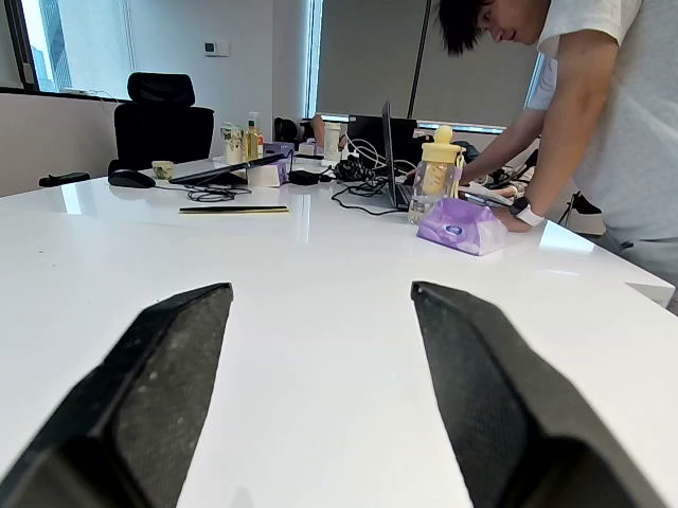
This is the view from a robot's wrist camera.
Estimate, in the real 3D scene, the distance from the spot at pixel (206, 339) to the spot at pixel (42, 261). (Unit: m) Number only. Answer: 0.40
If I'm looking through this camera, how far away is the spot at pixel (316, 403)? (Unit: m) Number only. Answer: 0.20
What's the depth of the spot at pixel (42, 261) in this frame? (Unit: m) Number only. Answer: 0.36
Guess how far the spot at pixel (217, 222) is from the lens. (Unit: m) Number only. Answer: 0.52
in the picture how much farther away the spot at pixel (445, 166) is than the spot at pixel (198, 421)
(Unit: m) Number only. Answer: 0.50
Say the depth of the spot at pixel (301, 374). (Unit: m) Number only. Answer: 0.22
